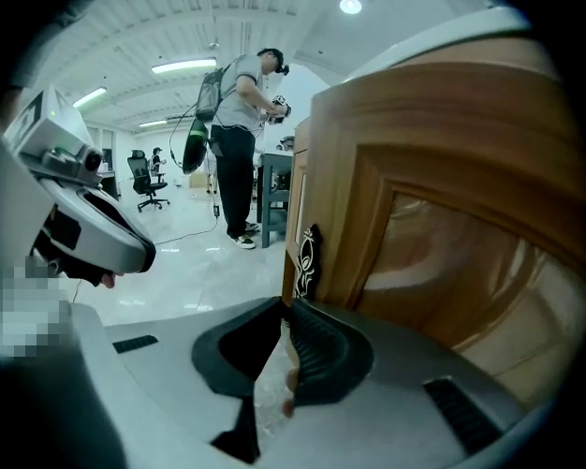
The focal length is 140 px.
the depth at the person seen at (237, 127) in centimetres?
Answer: roughly 81.2 cm
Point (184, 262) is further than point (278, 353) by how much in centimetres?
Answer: roughly 41.4 cm
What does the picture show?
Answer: A gripper's dark jaws are at the ornate handle of a wooden cabinet door, with a person standing in a bright room behind it.
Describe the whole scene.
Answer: A fisheye view looks past a grey gripper with dark jaws toward a glossy brown wooden door with a decorative handle. Another white and grey device is on the left. Behind them, a person wearing a backpack and headgear stands in a bright white room with a shiny floor, ceiling lights and a black office chair.
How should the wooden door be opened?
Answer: Grip its ornate handle securely and pull gently, letting the door swing along its natural arc.
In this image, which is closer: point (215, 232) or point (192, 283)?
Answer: point (192, 283)
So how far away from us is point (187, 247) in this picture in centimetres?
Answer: roughly 107.3 cm
